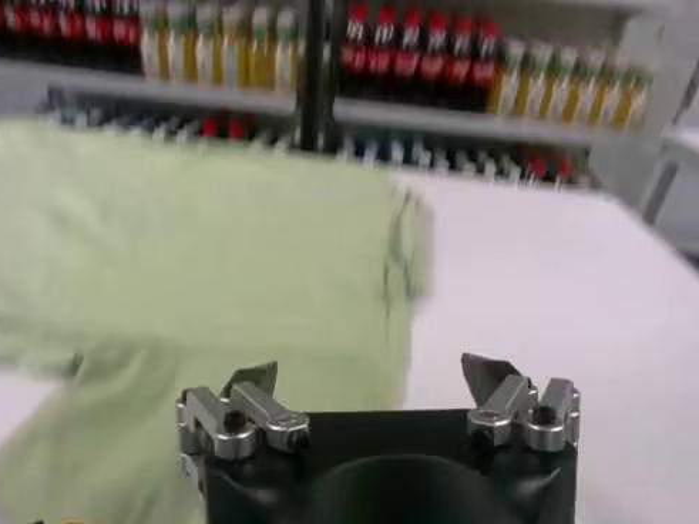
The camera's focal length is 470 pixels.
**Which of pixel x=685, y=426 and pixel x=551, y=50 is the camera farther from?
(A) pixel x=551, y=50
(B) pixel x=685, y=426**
A

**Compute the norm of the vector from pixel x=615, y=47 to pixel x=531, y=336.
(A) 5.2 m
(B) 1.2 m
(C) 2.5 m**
B

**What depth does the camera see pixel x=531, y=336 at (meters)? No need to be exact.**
0.4 m

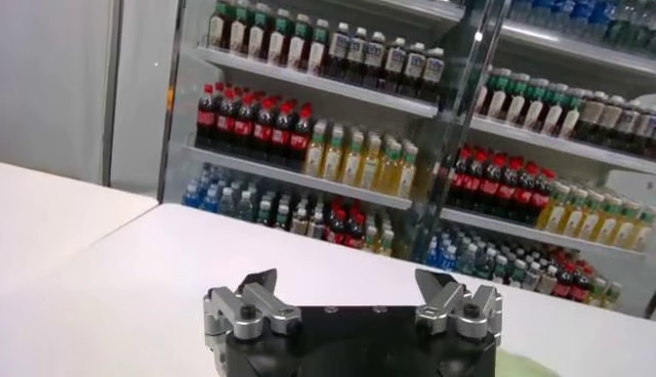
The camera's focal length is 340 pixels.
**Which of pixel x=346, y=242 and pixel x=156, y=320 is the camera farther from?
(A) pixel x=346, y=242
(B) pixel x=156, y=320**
A

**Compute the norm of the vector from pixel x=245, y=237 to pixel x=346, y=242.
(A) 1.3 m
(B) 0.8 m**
B

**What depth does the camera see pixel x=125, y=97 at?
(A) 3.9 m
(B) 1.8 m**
B

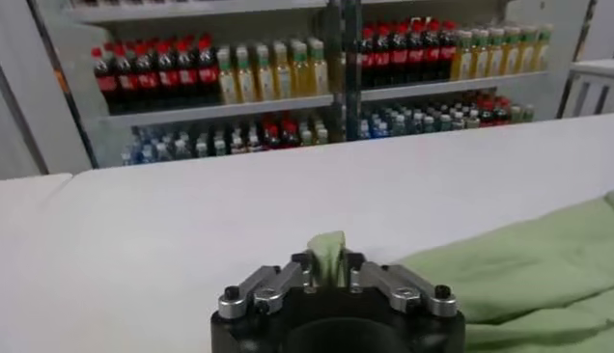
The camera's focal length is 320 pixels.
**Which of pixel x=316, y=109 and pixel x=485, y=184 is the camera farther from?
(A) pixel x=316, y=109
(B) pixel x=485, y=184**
A

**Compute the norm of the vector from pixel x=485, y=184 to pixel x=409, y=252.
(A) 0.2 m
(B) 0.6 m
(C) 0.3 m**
A

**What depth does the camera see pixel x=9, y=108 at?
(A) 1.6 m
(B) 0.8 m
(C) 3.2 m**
A

